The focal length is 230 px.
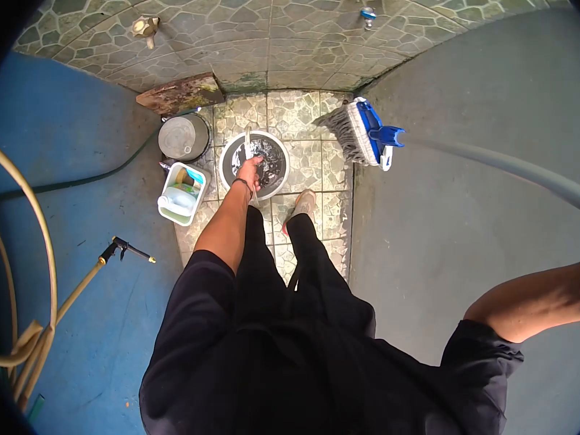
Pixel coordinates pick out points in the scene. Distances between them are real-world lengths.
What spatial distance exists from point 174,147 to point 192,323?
0.970 m

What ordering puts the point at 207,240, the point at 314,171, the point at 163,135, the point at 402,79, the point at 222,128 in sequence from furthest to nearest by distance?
the point at 314,171 → the point at 222,128 → the point at 163,135 → the point at 402,79 → the point at 207,240

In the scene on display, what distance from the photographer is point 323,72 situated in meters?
0.835

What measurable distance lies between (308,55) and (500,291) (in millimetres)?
857

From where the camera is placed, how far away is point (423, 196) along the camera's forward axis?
0.662 meters

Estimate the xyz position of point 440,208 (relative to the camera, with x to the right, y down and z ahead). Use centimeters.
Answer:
(45.5, -2.9, 57.1)

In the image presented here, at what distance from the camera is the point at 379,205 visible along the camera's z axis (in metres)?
1.000

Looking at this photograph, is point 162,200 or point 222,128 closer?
point 162,200

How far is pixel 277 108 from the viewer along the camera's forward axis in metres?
1.155

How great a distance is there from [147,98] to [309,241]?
986 mm

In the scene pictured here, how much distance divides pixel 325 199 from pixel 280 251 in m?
0.415

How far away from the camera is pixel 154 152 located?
3.225 feet

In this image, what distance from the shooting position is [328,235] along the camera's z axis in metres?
1.399

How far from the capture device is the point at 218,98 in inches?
39.85

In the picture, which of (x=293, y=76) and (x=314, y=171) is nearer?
(x=293, y=76)

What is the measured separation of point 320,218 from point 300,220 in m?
0.256

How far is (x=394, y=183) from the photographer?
2.790 ft

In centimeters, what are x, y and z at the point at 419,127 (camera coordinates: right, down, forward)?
(43.6, -31.3, 62.6)

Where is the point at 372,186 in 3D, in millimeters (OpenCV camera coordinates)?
(406, -154, 1046)

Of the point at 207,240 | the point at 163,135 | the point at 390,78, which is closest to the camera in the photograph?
the point at 207,240

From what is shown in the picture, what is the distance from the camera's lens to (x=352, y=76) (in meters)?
0.878

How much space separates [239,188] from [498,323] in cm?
54.8

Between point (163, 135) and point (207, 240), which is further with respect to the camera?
point (163, 135)
